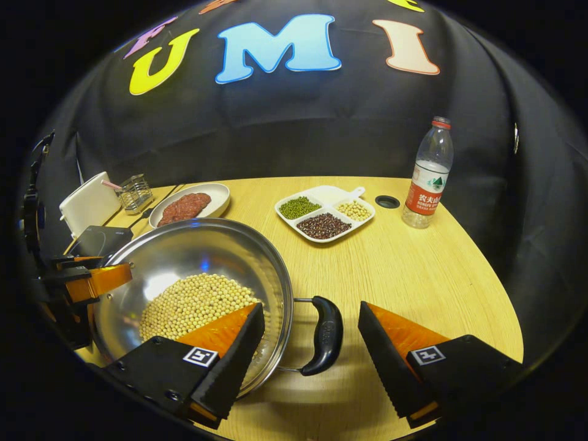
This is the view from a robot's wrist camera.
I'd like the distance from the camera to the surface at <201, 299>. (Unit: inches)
I'd say 8.4 in.
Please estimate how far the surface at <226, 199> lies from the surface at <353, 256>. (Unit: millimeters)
It's about 293 mm.
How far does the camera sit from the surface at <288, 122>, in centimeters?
Depth: 48.3 cm.
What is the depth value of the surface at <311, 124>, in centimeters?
47.8 cm.
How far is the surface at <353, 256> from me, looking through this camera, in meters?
It's 0.275 m away.
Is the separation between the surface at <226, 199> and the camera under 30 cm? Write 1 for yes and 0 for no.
0
